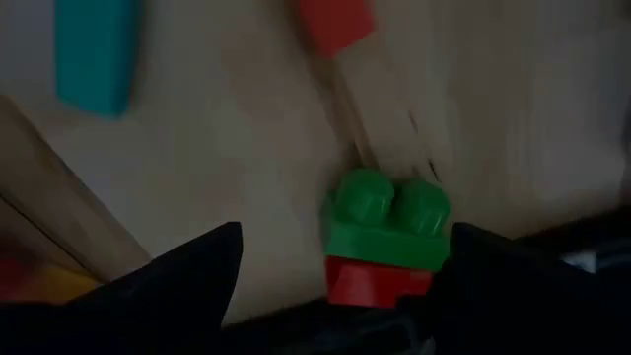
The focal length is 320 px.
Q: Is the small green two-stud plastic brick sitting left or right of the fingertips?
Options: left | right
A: right
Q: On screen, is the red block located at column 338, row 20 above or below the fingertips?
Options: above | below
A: above
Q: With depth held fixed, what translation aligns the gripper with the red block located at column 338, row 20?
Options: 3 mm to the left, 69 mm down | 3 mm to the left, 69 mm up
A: 3 mm to the left, 69 mm up
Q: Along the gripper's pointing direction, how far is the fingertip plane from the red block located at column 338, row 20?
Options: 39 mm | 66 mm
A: 39 mm
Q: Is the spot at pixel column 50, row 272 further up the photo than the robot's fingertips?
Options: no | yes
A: no
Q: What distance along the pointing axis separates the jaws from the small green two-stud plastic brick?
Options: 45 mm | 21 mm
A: 45 mm
